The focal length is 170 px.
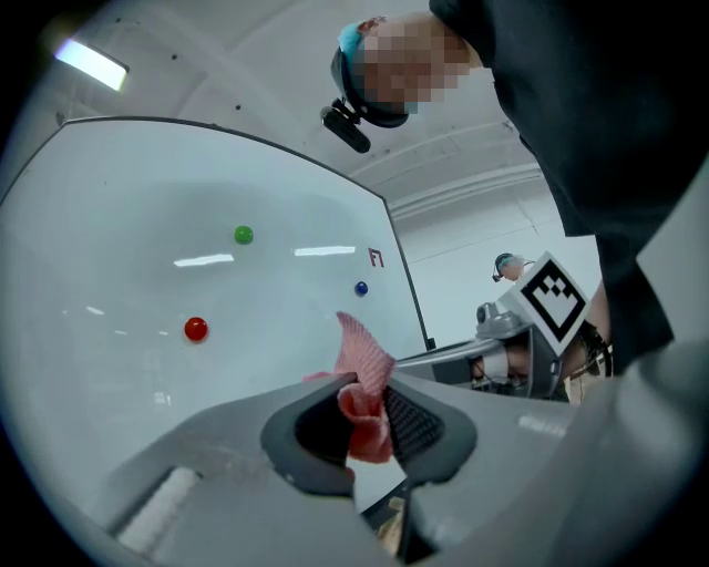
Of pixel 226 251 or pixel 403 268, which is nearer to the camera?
pixel 226 251

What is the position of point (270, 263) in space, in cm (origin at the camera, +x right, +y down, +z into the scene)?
(-13.9, -3.8, 24.4)

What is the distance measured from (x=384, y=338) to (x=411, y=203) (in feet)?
6.959

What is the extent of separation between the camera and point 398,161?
2231 millimetres

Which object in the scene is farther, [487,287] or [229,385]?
[487,287]

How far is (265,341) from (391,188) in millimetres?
2681

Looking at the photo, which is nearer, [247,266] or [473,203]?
[247,266]

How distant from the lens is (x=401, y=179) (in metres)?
2.187

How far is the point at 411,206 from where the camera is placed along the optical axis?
201.8 cm

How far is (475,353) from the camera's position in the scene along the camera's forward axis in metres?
0.122

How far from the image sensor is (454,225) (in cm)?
213.9

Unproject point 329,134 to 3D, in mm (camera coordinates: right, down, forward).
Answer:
(-398, -2054, 1768)

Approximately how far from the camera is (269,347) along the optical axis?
0.200 metres

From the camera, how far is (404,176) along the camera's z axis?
214.2 cm

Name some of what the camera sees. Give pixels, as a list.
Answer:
- cloth [366, 387]

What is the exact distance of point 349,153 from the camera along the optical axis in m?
2.077

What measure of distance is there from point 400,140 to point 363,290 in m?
2.775

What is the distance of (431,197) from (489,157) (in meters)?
1.309
